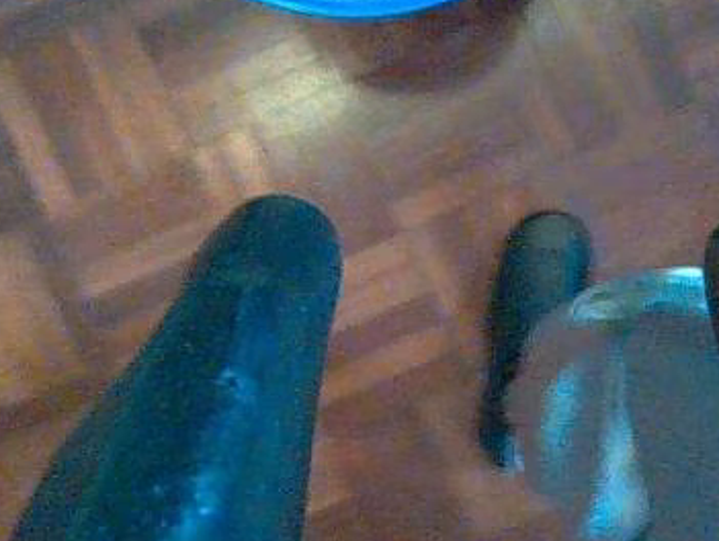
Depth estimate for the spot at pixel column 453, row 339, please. Approx. 64.3 cm.
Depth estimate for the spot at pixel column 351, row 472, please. Approx. 66.5 cm.
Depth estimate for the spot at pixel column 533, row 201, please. Approx. 62.3 cm.
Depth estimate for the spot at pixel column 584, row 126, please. Approx. 61.2 cm.
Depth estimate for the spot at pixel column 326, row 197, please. Approx. 64.4 cm.
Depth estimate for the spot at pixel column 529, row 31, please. Approx. 61.1 cm.
